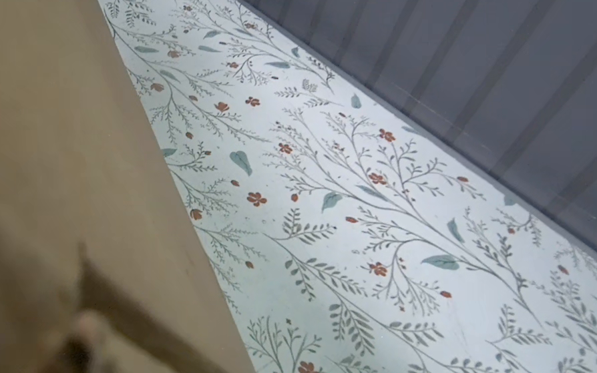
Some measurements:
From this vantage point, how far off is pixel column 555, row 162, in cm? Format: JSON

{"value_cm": 55.0}

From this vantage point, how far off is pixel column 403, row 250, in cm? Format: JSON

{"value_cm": 43.2}

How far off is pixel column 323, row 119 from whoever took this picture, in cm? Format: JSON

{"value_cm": 53.0}

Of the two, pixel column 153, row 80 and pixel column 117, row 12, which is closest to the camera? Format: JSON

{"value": "pixel column 153, row 80"}

